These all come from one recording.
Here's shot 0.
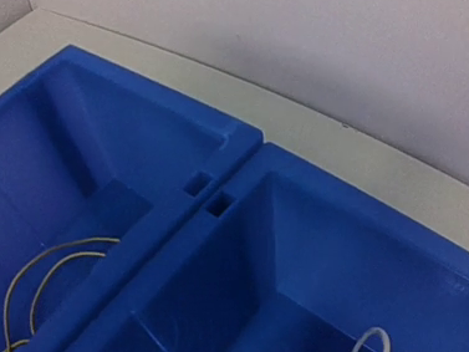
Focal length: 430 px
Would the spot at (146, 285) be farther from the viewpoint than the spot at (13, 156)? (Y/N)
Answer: N.
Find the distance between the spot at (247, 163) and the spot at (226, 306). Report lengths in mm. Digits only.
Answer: 73
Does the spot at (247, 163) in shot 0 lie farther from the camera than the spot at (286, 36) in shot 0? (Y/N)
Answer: N.
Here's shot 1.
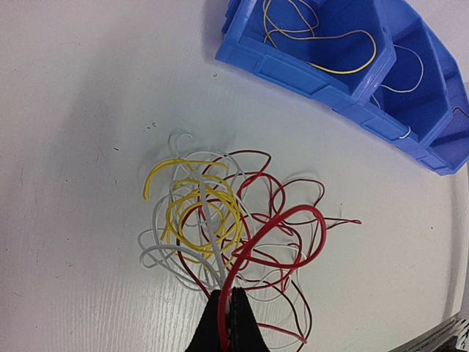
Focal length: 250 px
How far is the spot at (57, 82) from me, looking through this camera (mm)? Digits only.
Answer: 188
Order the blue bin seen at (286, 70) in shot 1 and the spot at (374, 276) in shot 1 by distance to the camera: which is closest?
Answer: blue bin seen at (286, 70) in shot 1
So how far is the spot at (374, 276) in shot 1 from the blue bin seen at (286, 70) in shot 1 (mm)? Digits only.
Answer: 286
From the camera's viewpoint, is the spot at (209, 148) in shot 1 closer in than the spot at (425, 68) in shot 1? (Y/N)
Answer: Y.
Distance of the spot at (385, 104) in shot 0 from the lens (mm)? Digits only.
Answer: 304
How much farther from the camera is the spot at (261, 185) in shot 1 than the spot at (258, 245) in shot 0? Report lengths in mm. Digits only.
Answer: 49
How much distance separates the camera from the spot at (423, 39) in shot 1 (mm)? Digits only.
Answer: 277
